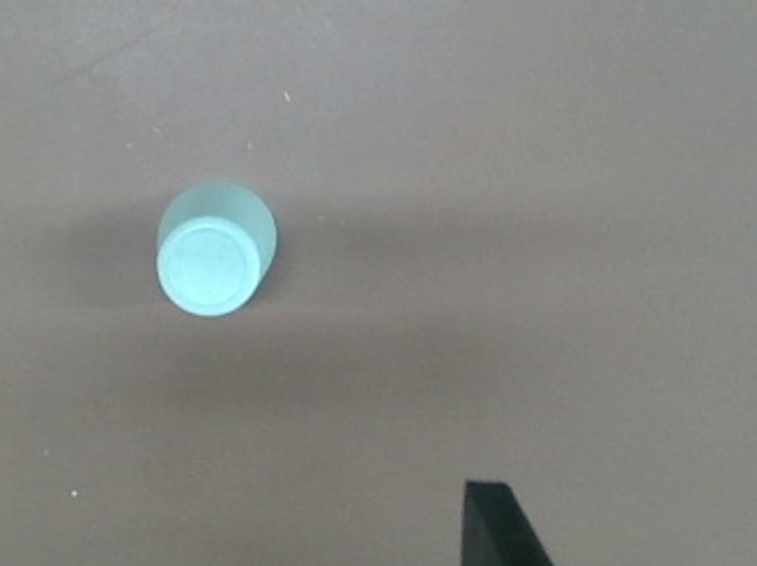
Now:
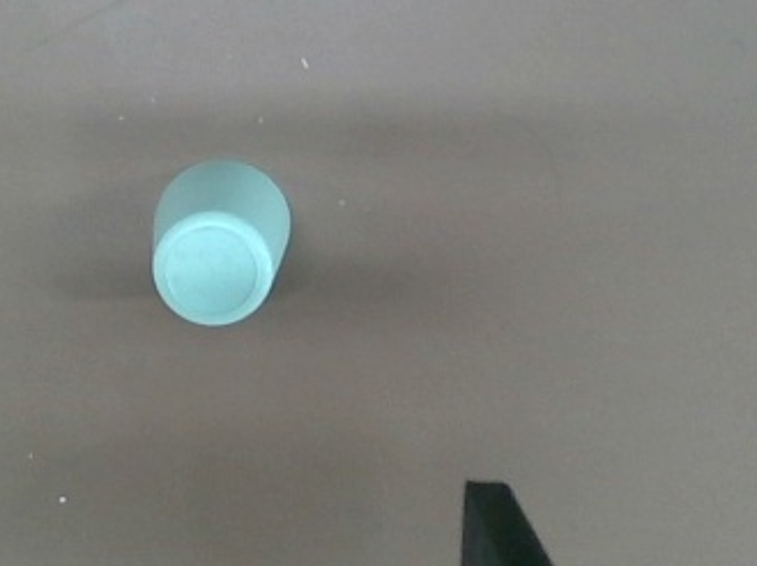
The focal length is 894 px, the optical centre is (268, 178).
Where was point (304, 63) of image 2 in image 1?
[287, 96]
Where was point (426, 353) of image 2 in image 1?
[399, 352]
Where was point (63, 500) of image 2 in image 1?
[74, 494]
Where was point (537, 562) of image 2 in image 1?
on the gripper
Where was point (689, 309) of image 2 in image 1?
[630, 310]
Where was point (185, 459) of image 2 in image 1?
[185, 453]
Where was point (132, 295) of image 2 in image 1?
[138, 302]
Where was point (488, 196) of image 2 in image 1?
[449, 211]
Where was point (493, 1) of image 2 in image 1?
[447, 41]
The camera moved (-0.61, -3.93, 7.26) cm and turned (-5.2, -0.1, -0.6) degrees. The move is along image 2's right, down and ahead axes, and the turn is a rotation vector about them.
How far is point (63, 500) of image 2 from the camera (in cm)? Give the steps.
Match in image 1: (74, 494)
Lens distortion: small
Corrected for the turn = (74, 494) rotated by (5.2, 0.1, 0.6) degrees = (78, 403)
Shift in y = 403 - 500 = -97 px
Pixels from centre = 403 - 178 = 225 px
Depth = (focal length * move down - pixels from centre * move ahead) / shift = (894 * (-3.93) - 225 * 7.26) / (-97) = (-3513.42 - 1633.5) / (-97) = -5146.92 / (-97) = 53.1 cm
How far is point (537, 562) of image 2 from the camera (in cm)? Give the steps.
Match in image 1: it moves with the camera, so can't triangulate
Depth ~ 11.9 cm
